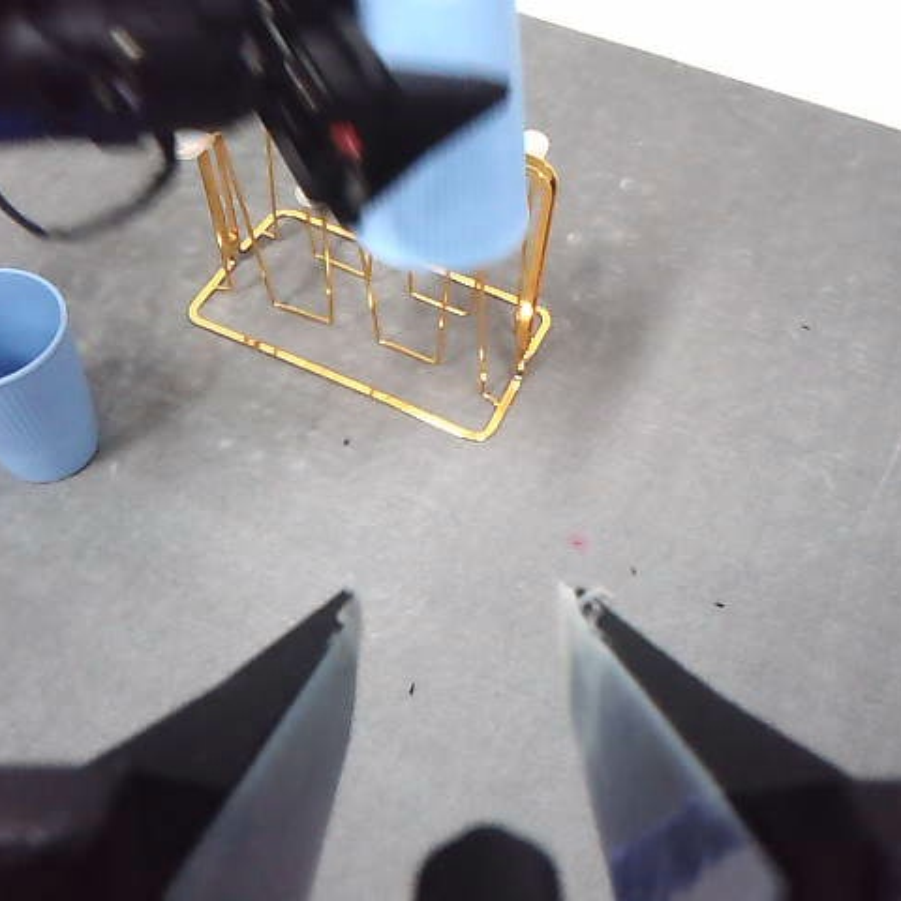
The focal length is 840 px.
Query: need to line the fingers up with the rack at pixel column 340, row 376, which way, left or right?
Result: left
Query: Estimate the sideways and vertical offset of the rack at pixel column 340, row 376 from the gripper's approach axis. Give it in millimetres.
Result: left 89, then down 86
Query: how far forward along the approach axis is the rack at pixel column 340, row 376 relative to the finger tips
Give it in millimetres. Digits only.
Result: 425
